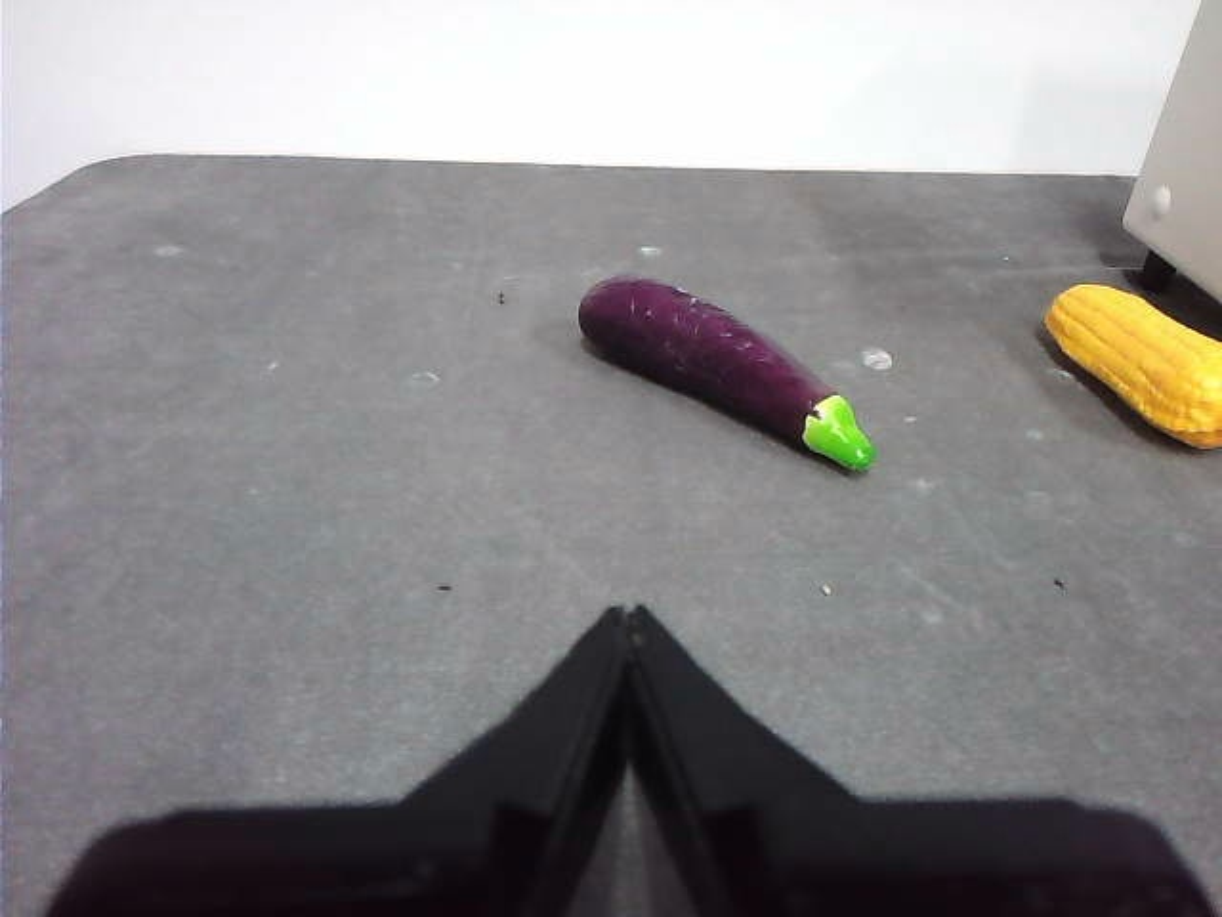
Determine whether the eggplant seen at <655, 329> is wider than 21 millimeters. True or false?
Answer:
True.
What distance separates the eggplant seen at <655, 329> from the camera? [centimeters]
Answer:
40.6 centimeters or so.
